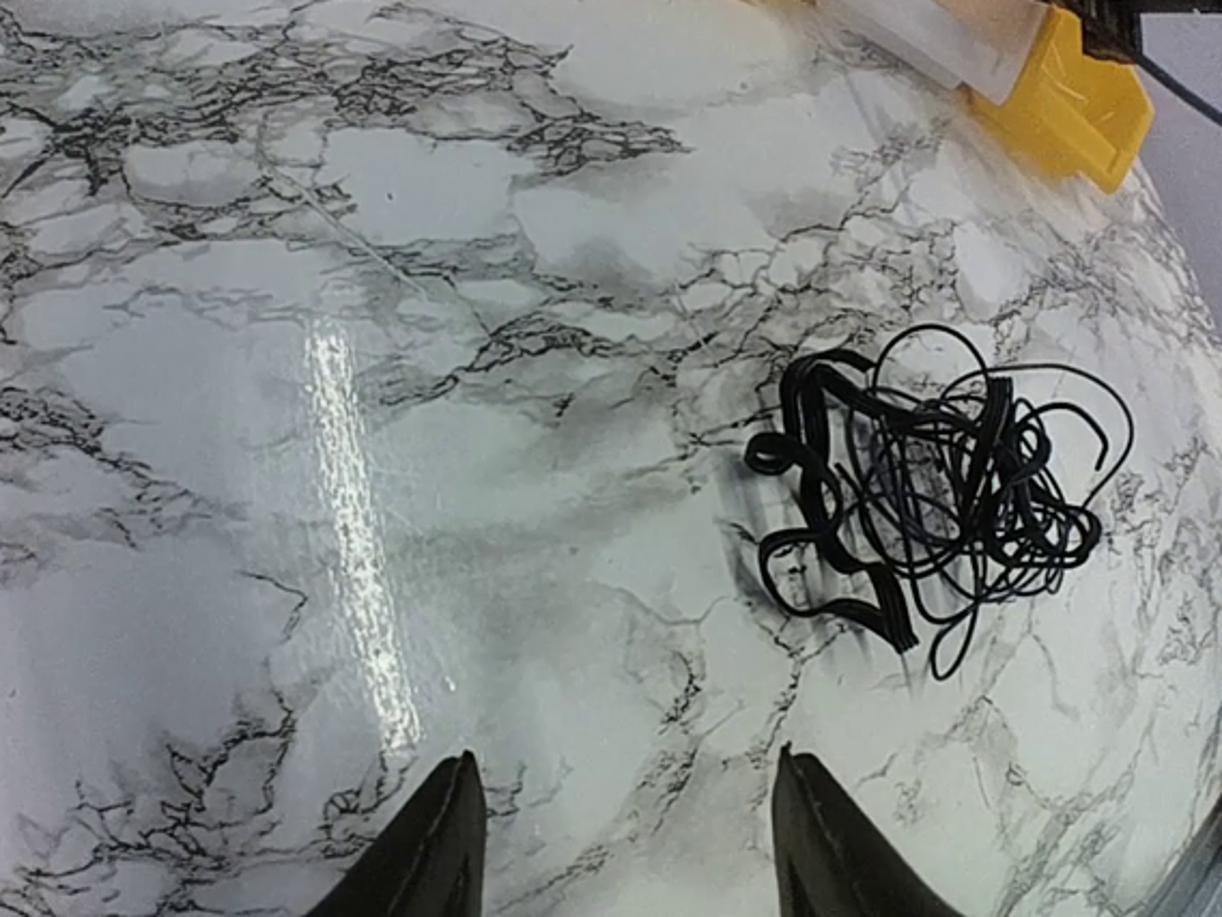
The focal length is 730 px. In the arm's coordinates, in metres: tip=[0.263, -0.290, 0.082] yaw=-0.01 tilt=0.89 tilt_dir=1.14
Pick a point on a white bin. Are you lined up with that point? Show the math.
White bin: pixel (921, 18)
Spot straight below the gripper: (488, 744)
Offset right in the picture ≈ 0.185 m
Offset up in the picture ≈ 0.305 m
Picture right, in the arm's axes = (cos(yaw), sin(yaw)) = (cos(-0.01), sin(-0.01)) = (1.000, -0.010)
Picture up, in the arm's axes = (-sin(yaw), cos(yaw)) = (0.010, 1.000)
Move = offset right × picture right + offset up × picture up = 0.185 × (1.000, -0.010) + 0.305 × (0.010, 1.000) = (0.188, 0.303) m
Goal = tip + move = (0.263, -0.290) + (0.188, 0.303) = (0.451, 0.013) m
Distance to move = √(0.188² + 0.303²) = 0.357 m
Lined up (within 0.02 m)? 0.357 ≥ 0.02, so no
